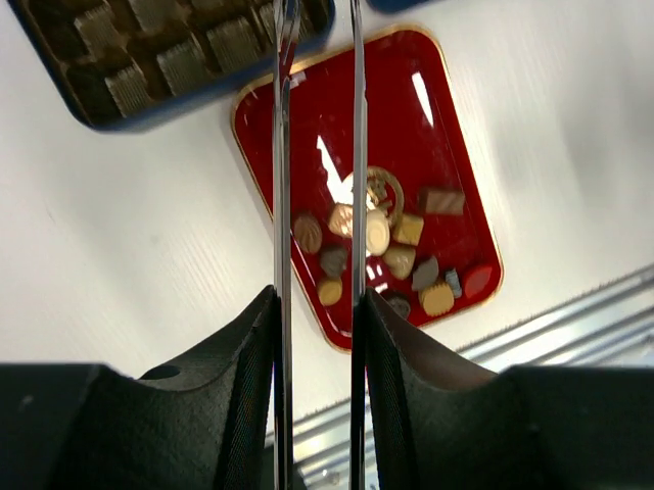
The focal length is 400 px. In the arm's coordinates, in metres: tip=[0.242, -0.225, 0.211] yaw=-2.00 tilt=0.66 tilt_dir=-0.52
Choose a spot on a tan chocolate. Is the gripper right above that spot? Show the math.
Tan chocolate: at (434, 201)
Where the gripper would land: (304, 220)
Offset right in the picture ≈ 0.105 m
Offset up in the picture ≈ 0.015 m
Picture right, in the arm's axes = (cos(yaw), sin(yaw)) = (cos(-2.00), sin(-2.00)) = (-0.416, -0.909)
Picture up, in the arm's axes = (-sin(yaw), cos(yaw)) = (0.909, -0.416)
Move = offset right × picture right + offset up × picture up = 0.105 × (-0.416, -0.909) + 0.015 × (0.909, -0.416) = (-0.030, -0.102) m
Goal = tip + move = (0.242, -0.225) + (-0.030, -0.102) = (0.212, -0.327) m
Length of the move = √((-0.030)² + (-0.102)²) = 0.106 m
Lined up (within 0.02 m)? 0.106 ≥ 0.02, so no
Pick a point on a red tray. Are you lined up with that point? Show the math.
Red tray: at (416, 143)
Where the gripper would land: (304, 220)
Offset right in the picture ≈ 0.092 m
Offset up in the picture ≈ 0.062 m
Picture right, in the arm's axes = (cos(yaw), sin(yaw)) = (cos(-2.00), sin(-2.00)) = (-0.416, -0.909)
Picture up, in the arm's axes = (-sin(yaw), cos(yaw)) = (0.909, -0.416)
Move = offset right × picture right + offset up × picture up = 0.092 × (-0.416, -0.909) + 0.062 × (0.909, -0.416) = (0.018, -0.109) m
Goal = tip + move = (0.242, -0.225) + (0.018, -0.109) = (0.260, -0.334) m
Length of the move = √(0.018² + (-0.109)²) = 0.110 m
Lined up (within 0.02 m)? 0.110 ≥ 0.02, so no
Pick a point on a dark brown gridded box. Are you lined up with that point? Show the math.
Dark brown gridded box: at (121, 56)
Where the gripper would land: (304, 220)
Offset right in the picture ≈ -0.135 m
Offset up in the picture ≈ 0.122 m
Picture right, in the arm's axes = (cos(yaw), sin(yaw)) = (cos(-2.00), sin(-2.00)) = (-0.416, -0.909)
Picture up, in the arm's axes = (-sin(yaw), cos(yaw)) = (0.909, -0.416)
Move = offset right × picture right + offset up × picture up = -0.135 × (-0.416, -0.909) + 0.122 × (0.909, -0.416) = (0.167, 0.072) m
Goal = tip + move = (0.242, -0.225) + (0.167, 0.072) = (0.409, -0.153) m
Length of the move = √(0.167² + 0.072²) = 0.182 m
Lined up (within 0.02 m)? 0.182 ≥ 0.02, so no
